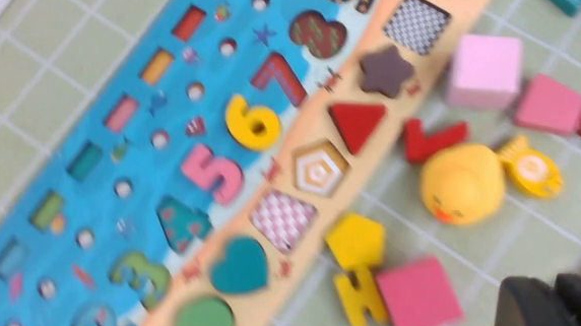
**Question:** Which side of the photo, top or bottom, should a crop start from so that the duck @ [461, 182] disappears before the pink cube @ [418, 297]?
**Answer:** top

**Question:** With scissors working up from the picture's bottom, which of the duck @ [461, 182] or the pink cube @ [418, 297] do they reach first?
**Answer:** the pink cube

